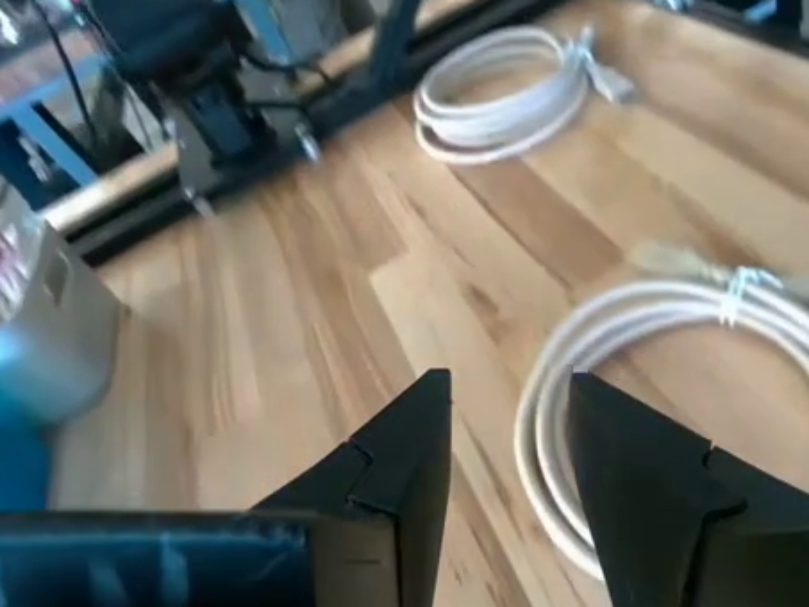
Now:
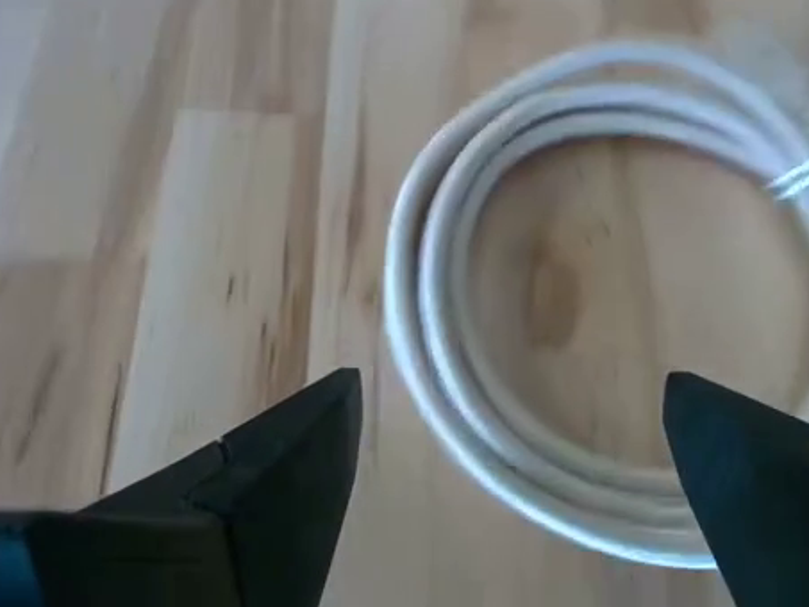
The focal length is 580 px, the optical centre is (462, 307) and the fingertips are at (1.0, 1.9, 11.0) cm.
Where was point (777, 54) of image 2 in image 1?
[667, 250]
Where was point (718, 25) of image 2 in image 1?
[629, 253]
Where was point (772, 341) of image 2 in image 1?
[790, 410]
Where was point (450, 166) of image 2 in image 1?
[536, 411]
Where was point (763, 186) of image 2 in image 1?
[719, 324]
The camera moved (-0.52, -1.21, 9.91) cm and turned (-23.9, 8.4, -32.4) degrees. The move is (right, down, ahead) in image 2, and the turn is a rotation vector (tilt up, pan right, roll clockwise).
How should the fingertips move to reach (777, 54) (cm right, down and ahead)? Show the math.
Same point in image 1: (667, 250)
Lens distortion: small
Without the rotation = (667, 250) rotated by (23.9, -8.4, 32.4) degrees = (660, 111)
Parallax in x = 660 - 777 = -117 px
Pixels from centre = 660 - 462 = 198 px
Depth = (focal length × move right - pixels from centre × move ahead) / parallax = (580 × (-0.52) - 198 × 9.91) / (-117) = (-301.6 - 1962.18) / (-117) = -2263.78 / (-117) = 19.3 cm
Right of the camera = (x - centre x) × depth / focal length = (777 - 462) × 19.3 / 580 = 10.5 cm
Down from the camera = (y - centre y) × depth / focal length = (54 - 307) × 19.3 / 580 = -8.4 cm
From the fingertips = (right, down, depth) - fingertips = (10.5, -8.4, 19.3) - (1.0, 1.9, 11.0) = (9.5, -10.3, 8.3) cm
Is that point where the fingertips would close? no
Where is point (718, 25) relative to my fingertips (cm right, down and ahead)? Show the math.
Same point in image 1: (629, 253)
Lens distortion: small
Without the rotation = (629, 253) rotated by (23.9, -8.4, 32.4) degrees = (628, 91)
Parallax in x = 628 - 718 = -90 px
Pixels from centre = 628 - 462 = 166 px
Depth = (focal length × move right - pixels from centre × move ahead) / parallax = (580 × (-0.52) - 166 × 9.91) / (-90) = (-301.6 - 1645.06) / (-90) = -1946.66 / (-90) = 21.6 cm
Right of the camera ≈ 9.7 cm
Down from the camera ≈ -10.7 cm
From the fingertips = (right, down, depth) - fingertips = (9.7, -10.7, 21.6) - (1.0, 1.9, 11.0) = (8.7, -12.6, 10.6) cm
Is that point where the fingertips would close? no
